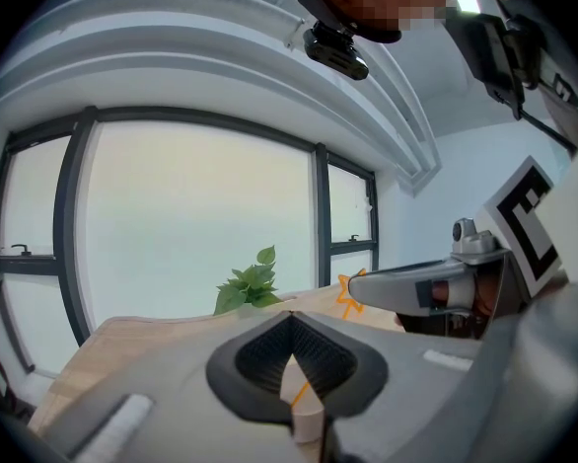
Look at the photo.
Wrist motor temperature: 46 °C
Query: Compute the depth of the spot at x=195, y=170 in camera coordinates.
Result: Approx. 73.2 centimeters.
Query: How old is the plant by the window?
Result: Can't tell from the photo.
Query: Nearer to camera: the spot at x=368, y=237, or the spot at x=151, y=196?
Result: The spot at x=151, y=196.
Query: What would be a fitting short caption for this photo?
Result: Robot gripper facing a bright window
Query: Depth ordering question: the spot at x=325, y=172 in front of the spot at x=270, y=237 relative to the camera? Return a boolean.
Result: False
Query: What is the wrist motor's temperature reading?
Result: 46 °C
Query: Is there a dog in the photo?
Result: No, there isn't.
Query: Which is closer to where the photo was taken from, the spot at x=370, y=205 or the plant at x=251, y=286?
Result: The plant at x=251, y=286.
